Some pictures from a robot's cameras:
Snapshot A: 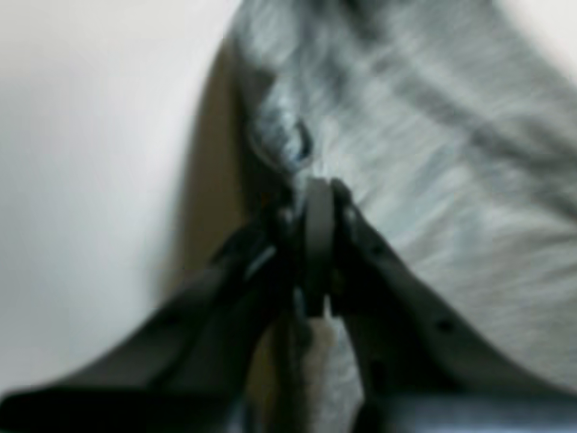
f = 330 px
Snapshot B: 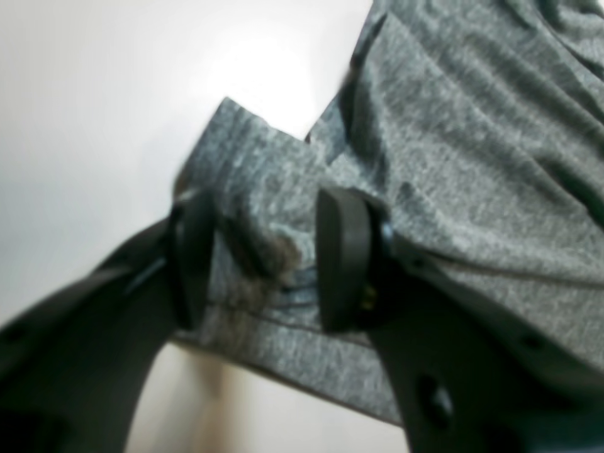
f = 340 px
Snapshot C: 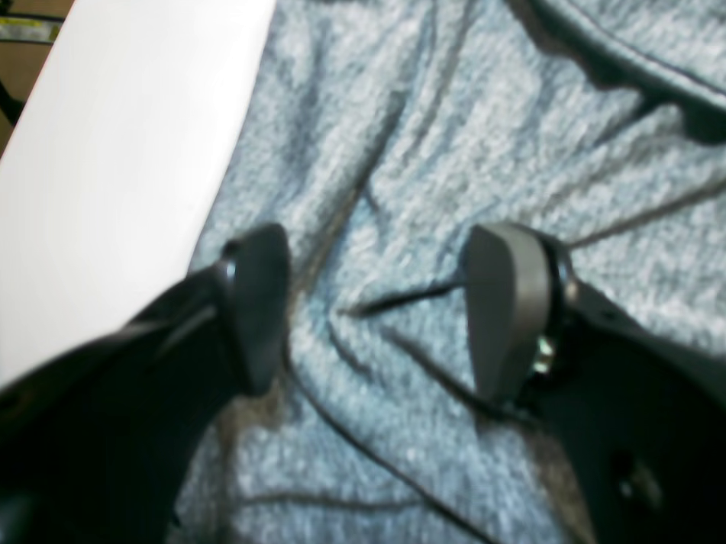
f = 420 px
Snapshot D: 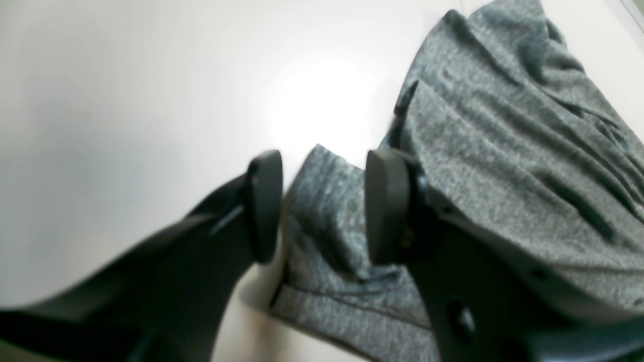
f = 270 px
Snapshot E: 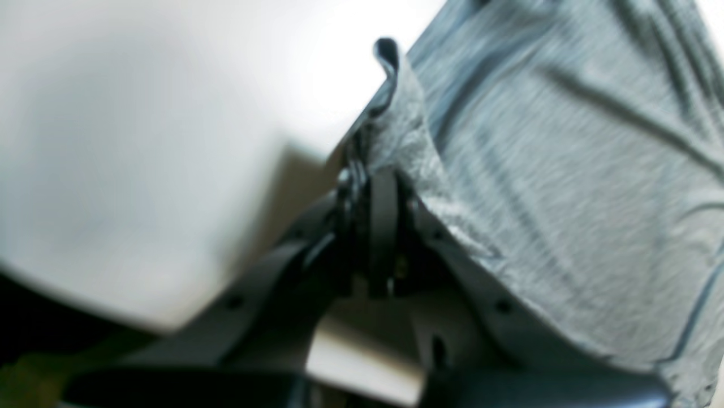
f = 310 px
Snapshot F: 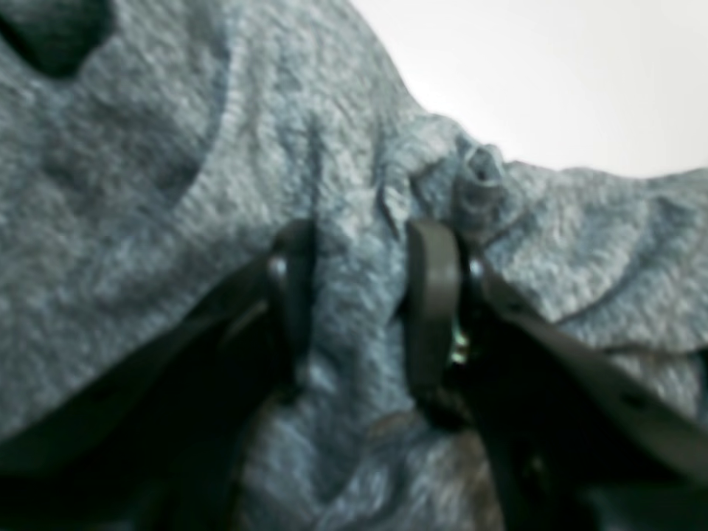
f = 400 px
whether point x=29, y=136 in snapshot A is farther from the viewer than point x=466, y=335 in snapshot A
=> Yep.
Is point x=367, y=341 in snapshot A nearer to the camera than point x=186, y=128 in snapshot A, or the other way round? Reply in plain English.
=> The closer one is point x=367, y=341 in snapshot A.
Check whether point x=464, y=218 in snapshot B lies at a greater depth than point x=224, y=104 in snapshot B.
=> Yep.
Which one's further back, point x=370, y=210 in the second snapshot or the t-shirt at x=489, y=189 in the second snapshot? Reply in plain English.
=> The t-shirt at x=489, y=189 in the second snapshot sits farther back.
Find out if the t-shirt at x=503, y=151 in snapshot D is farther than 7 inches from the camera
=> Yep.
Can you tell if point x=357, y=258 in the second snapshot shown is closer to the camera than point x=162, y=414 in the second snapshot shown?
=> Yep.
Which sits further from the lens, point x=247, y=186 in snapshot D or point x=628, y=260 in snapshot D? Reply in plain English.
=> Point x=628, y=260 in snapshot D is further.
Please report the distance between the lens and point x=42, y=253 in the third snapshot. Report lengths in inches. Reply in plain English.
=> Point x=42, y=253 in the third snapshot sits about 7.8 inches away.
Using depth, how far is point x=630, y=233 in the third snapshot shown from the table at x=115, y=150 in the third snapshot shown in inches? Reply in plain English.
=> I get 8.3 inches.
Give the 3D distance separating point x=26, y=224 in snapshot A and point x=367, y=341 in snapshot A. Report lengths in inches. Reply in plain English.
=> It comes to 5.8 inches.
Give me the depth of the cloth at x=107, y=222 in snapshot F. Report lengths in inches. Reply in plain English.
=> Somewhere near 4.7 inches.
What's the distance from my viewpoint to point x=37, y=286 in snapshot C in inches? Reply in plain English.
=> Estimated at 7.7 inches.
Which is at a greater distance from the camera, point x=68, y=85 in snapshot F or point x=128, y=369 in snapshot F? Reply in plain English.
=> It's point x=68, y=85 in snapshot F.
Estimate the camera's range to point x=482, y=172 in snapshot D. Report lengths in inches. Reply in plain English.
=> About 9.4 inches.
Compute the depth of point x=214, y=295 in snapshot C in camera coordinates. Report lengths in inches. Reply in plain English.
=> It's about 3.3 inches away.
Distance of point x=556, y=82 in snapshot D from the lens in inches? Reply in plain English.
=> 11.0 inches or so.
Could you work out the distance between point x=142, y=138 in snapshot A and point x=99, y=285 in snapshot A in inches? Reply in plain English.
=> I'd say 2.8 inches.
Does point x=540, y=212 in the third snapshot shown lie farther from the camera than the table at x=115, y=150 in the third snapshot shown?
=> Nope.
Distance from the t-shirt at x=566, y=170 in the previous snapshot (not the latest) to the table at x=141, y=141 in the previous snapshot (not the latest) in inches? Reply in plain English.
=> 10.8 inches
